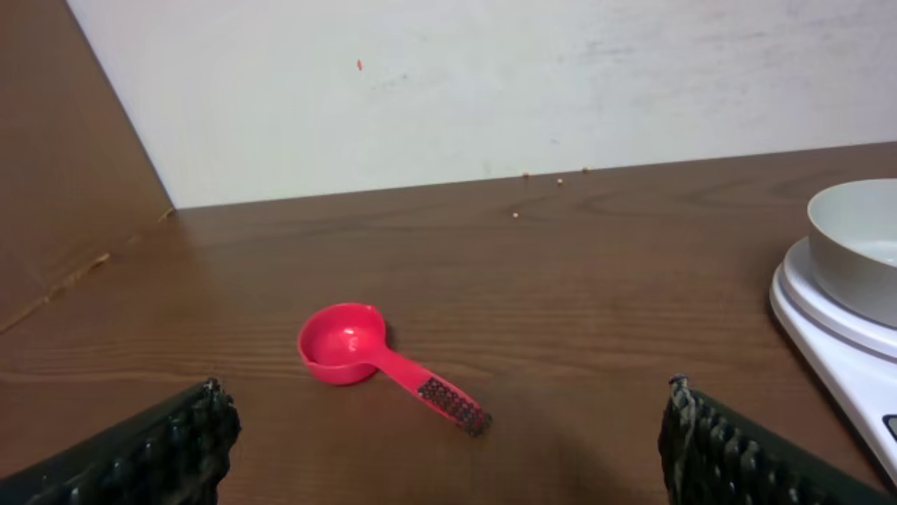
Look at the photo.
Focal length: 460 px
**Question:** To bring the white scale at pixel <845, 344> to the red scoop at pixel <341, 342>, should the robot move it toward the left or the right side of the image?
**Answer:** Left.

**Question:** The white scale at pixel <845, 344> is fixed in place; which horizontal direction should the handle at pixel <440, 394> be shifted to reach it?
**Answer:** Right.

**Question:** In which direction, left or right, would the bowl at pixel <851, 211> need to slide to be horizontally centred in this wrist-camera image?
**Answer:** Left.

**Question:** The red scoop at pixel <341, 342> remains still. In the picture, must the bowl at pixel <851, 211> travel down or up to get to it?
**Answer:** Down.

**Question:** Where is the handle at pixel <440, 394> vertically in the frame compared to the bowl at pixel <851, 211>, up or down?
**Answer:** Down.

